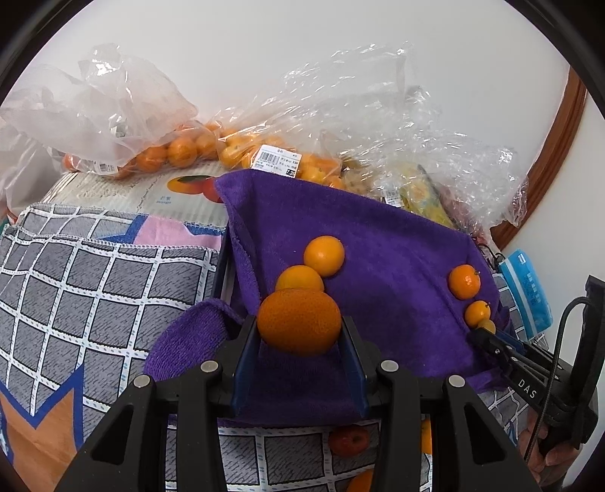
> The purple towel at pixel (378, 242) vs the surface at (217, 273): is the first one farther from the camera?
yes
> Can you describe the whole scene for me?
Two dark gripper fingers hold an orange fruit over a purple towel, where a few other small orange fruits are resting. Behind it are clear plastic bags, some filled with orange fruit, against a pale wall. A grey patterned fabric with white grid lines covers the surface, and a second black gripper is visible on the right.
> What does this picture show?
A robot gripper holds an orange fruit above a purple cloth, with more fruit and clear plastic bags around it.
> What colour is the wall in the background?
The wall is white.
